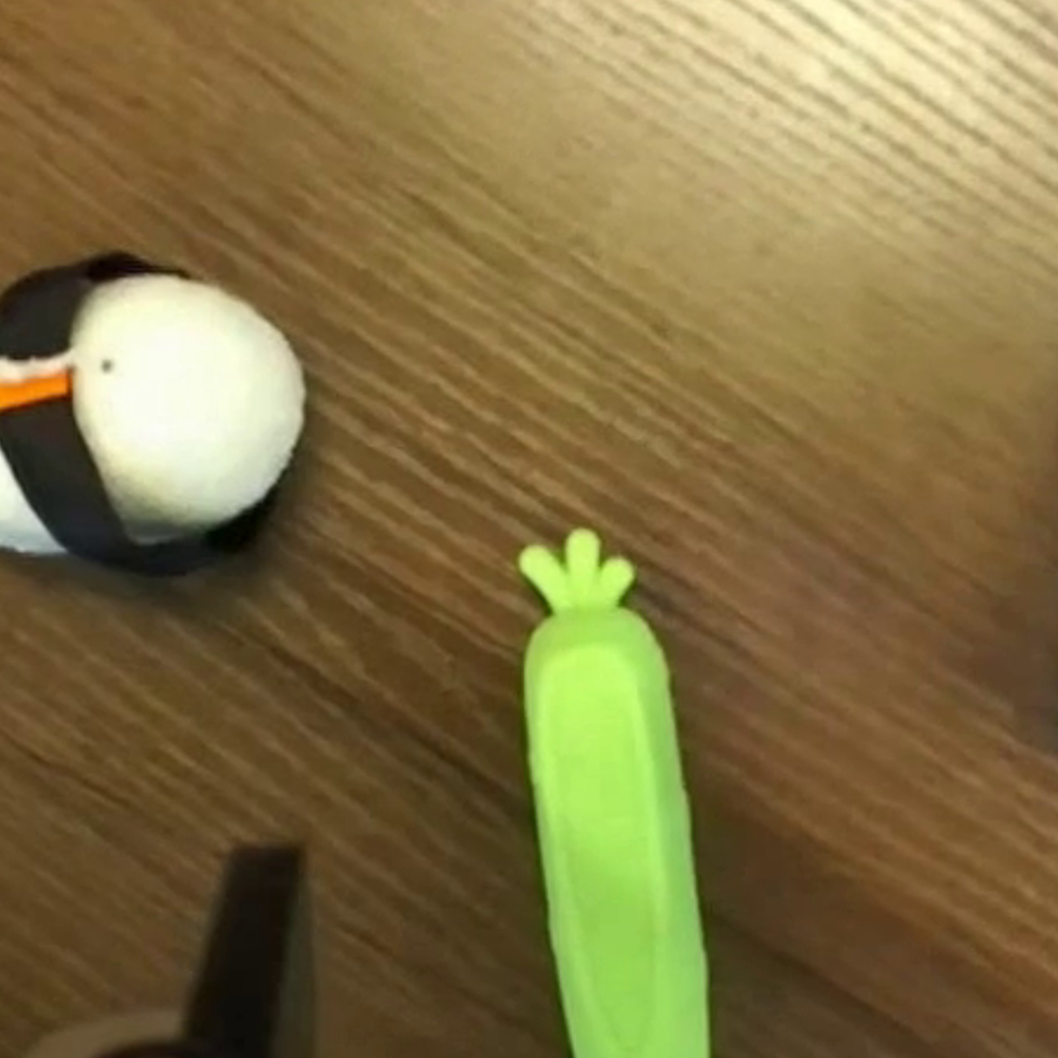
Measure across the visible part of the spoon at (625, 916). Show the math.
Real size ≈ 2.2 cm
Opposite edges: (546, 926), (700, 908)
Size in pixels = √((700 − 546)² + (926 − 908)²) = 155 px
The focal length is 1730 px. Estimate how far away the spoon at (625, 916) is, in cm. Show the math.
Distance = focal length × real size ÷ size in pixels = 1730 × 2.2 ÷ 155 = 24.6 cm
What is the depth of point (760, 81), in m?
0.245
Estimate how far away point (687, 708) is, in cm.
25.8
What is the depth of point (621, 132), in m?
0.248
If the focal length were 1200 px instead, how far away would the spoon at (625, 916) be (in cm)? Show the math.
Distance = focal length × real size ÷ size in pixels = 1200 × 2.2 ÷ 155 = 17.0 cm
